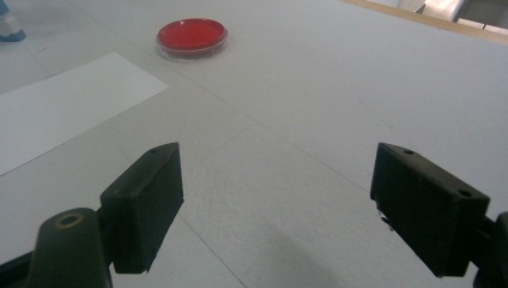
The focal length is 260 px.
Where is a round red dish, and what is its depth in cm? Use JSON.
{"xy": [191, 37], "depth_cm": 29.0}
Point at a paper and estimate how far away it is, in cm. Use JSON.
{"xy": [49, 111], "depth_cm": 22.0}
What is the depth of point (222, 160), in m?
0.183
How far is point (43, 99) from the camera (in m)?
0.232
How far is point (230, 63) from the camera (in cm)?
27.5
